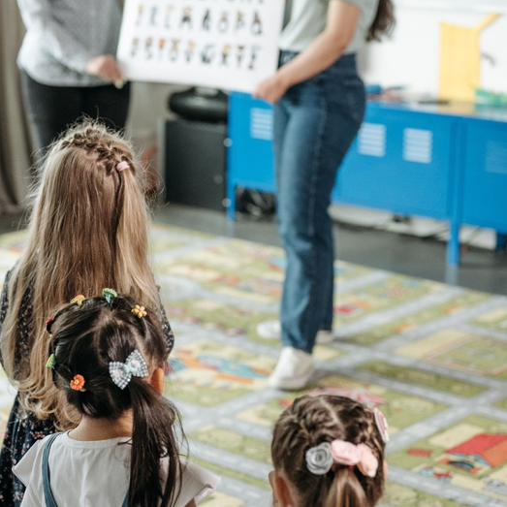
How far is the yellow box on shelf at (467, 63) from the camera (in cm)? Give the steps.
Edge pixels: (475, 25), (471, 103)
Actual span ≈ 33.6 cm
Apparent span = √((475 − 471)² + (103 − 25)²) = 78 px
Focal length ≈ 1120 px
Distance from the camera = focal length × actual span ÷ apparent span = 1120 × 33.6 ÷ 78 = 482.5 cm
